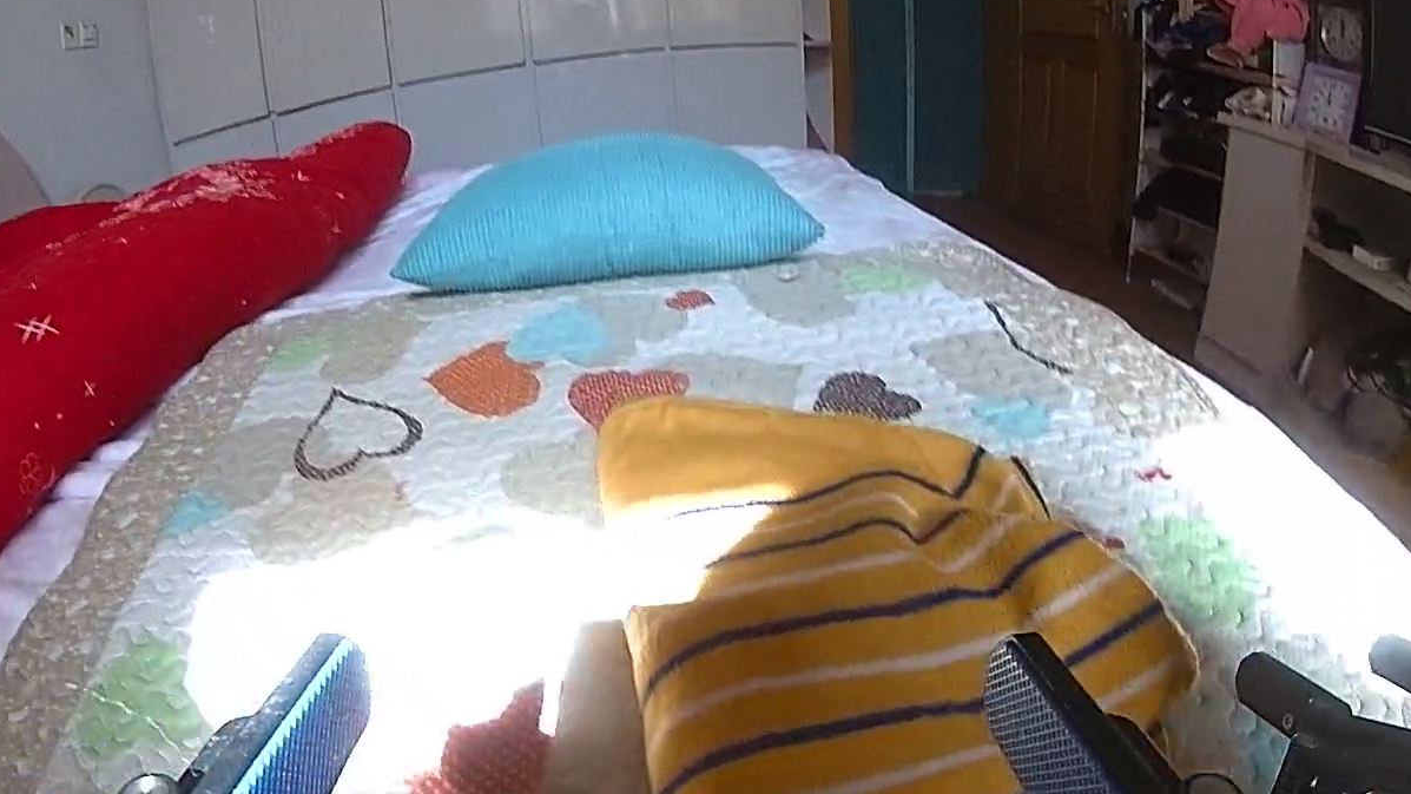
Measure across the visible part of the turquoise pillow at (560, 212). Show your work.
True size ≈ 37.3 cm
Opposite edges: (426, 226), (784, 190)
Apparent size = √((784 - 426)² + (226 - 190)²) = 360 px
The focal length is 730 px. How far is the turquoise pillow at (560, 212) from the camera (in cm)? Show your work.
Depth = focal length · true size / apparent size = 730 · 37.3 / 360 = 75.6 cm
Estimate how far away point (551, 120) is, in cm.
207.7
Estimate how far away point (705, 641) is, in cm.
24.1
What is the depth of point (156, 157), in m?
1.842
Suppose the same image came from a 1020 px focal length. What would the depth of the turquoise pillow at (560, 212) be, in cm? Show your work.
Depth = focal length · true size / apparent size = 1020 · 37.3 / 360 = 105.7 cm
